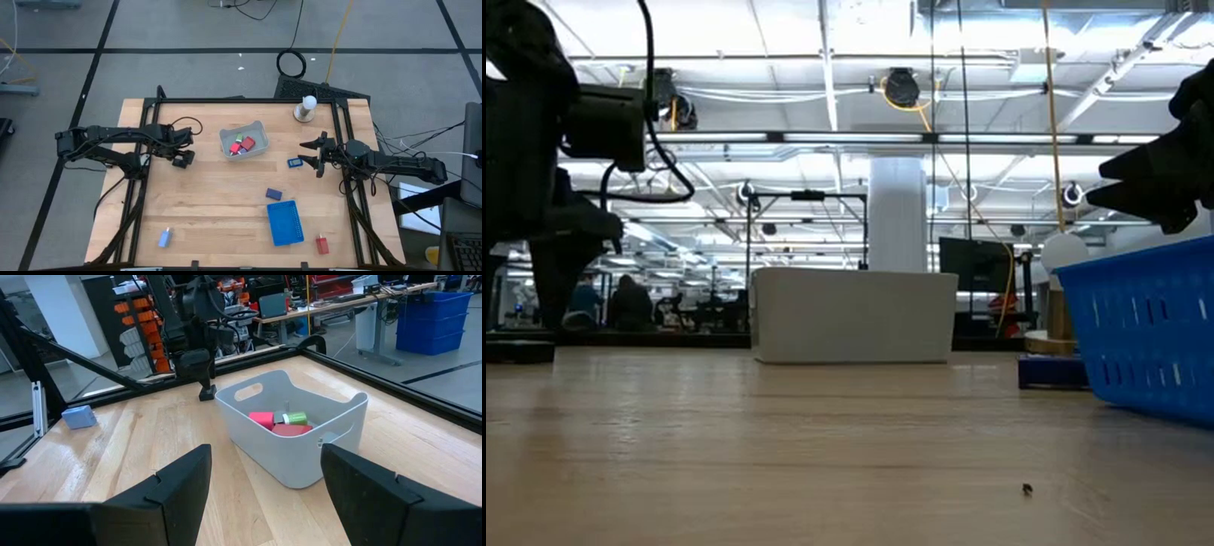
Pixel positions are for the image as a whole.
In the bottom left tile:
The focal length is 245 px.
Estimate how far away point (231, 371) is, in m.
0.745
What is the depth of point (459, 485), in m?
0.252
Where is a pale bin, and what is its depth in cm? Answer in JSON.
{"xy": [330, 432], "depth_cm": 26.8}
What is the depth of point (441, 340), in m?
2.747
